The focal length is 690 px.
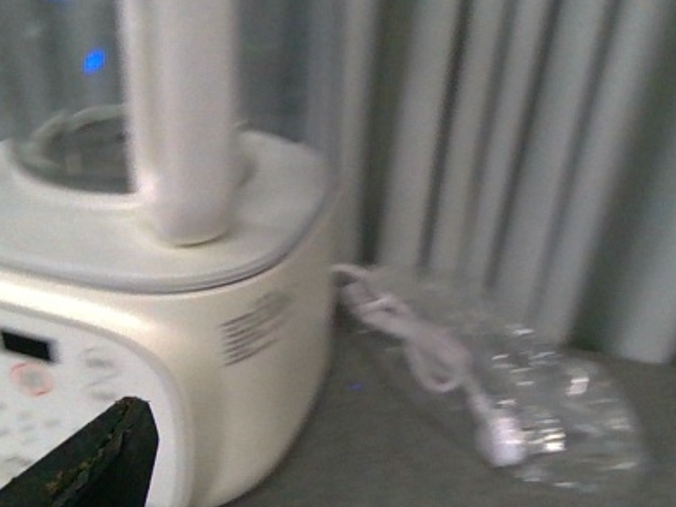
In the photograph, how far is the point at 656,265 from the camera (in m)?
0.53

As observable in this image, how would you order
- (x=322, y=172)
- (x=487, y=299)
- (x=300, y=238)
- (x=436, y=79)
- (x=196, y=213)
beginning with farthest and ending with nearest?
(x=487, y=299), (x=436, y=79), (x=322, y=172), (x=300, y=238), (x=196, y=213)

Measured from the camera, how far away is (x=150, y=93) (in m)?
0.28

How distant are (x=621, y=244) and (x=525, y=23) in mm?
197

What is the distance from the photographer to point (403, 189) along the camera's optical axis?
53.7 centimetres

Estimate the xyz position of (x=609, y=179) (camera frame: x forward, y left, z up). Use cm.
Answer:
(49.5, -20.0, 5.4)

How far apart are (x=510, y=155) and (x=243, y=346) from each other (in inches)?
10.56

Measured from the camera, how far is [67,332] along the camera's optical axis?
30.1cm

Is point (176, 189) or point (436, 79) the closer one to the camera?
point (176, 189)

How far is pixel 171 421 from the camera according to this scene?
0.31 metres

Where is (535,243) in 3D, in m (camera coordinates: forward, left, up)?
(0.528, -0.154, 0.008)

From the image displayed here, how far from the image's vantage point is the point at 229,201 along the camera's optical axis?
0.32 metres

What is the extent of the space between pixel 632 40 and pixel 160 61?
32.6 cm

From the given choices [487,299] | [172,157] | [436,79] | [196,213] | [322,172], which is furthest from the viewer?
[487,299]

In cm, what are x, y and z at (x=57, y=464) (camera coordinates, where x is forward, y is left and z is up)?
(8.1, 3.3, -2.5)

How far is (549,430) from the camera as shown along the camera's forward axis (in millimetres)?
436

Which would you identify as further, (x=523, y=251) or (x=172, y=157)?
(x=523, y=251)

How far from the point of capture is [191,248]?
0.32m

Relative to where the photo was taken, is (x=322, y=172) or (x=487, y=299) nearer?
(x=322, y=172)

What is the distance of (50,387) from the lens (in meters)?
0.32

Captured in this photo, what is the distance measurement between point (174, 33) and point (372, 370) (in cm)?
33.5

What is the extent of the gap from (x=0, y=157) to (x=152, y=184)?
12.7 cm

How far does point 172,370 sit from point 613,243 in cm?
37.8
